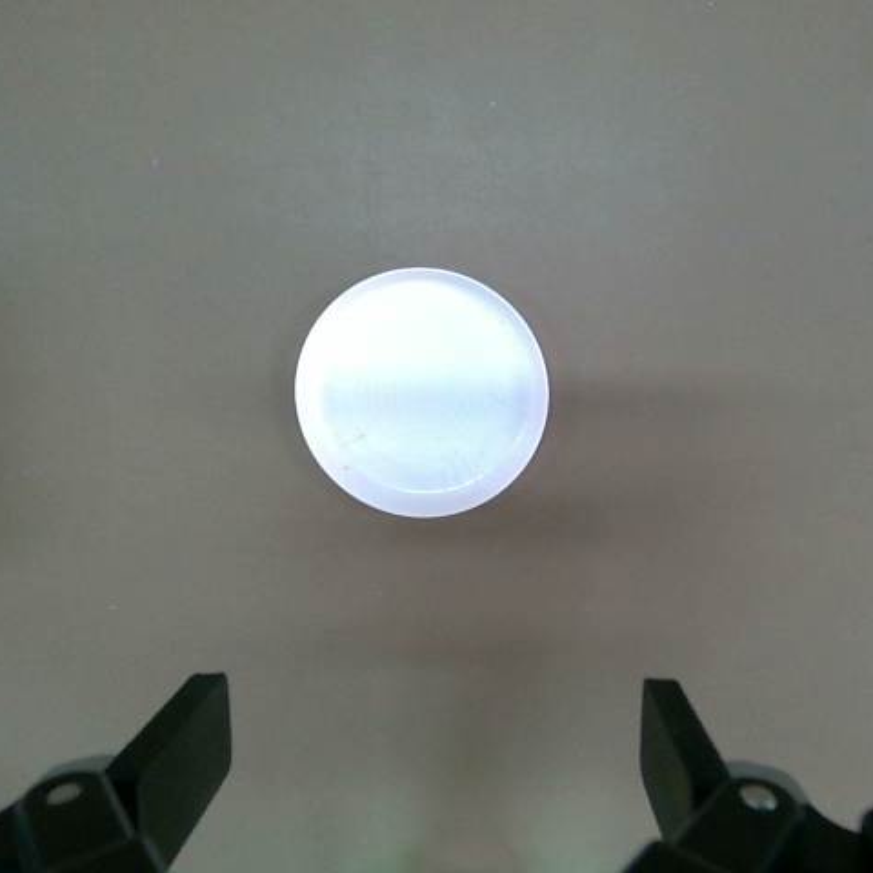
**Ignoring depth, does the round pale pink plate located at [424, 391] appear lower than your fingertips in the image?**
no

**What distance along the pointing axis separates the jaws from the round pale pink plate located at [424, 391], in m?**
0.37 m

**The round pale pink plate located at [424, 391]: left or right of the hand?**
left

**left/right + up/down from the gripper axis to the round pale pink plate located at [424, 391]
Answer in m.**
left by 0.03 m / up by 0.05 m

